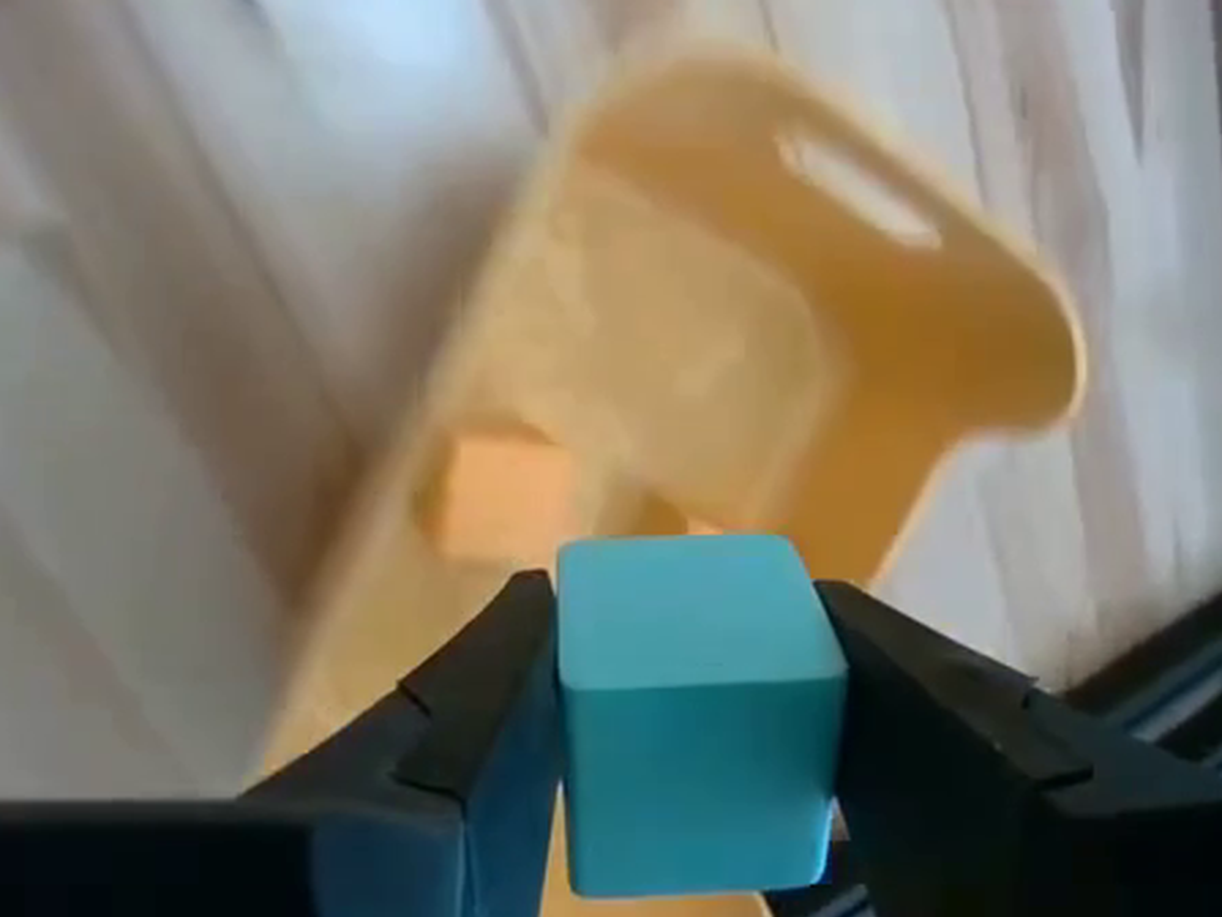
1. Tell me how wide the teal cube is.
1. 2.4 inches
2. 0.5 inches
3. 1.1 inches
3
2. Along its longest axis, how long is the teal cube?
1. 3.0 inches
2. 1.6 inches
2
